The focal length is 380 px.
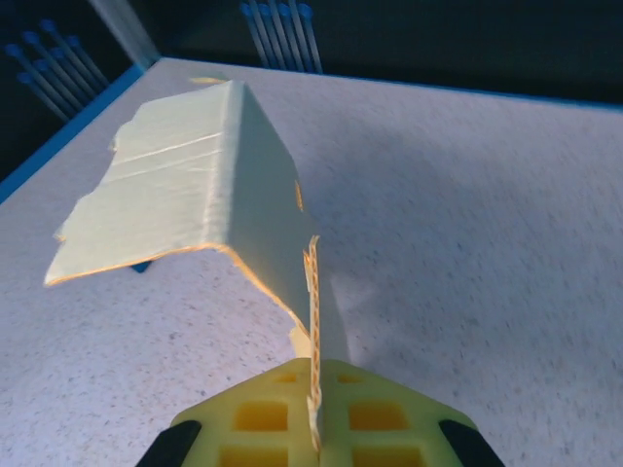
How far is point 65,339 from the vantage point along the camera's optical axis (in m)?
0.418

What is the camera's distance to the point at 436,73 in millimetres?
504

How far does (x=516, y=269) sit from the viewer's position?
1.085 feet

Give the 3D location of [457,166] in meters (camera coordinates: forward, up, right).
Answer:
(0.411, 0.076, 0.156)

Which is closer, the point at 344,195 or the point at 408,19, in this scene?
the point at 344,195

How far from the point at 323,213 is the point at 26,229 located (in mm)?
454

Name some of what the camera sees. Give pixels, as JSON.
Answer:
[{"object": "box", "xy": [186, 186]}]

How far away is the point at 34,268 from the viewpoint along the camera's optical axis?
0.501m

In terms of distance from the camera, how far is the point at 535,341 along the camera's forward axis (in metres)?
0.294

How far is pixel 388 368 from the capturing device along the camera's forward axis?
0.312 m

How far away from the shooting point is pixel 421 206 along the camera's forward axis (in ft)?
1.294

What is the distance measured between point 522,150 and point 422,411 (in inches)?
16.17

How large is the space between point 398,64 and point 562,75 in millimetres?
199

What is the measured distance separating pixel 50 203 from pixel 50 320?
224mm

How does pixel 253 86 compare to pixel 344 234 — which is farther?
pixel 253 86

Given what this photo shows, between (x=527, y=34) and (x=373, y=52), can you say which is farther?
(x=373, y=52)

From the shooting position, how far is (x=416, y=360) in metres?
0.310

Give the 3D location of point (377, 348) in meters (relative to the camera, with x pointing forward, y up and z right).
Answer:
(0.324, -0.095, 0.055)
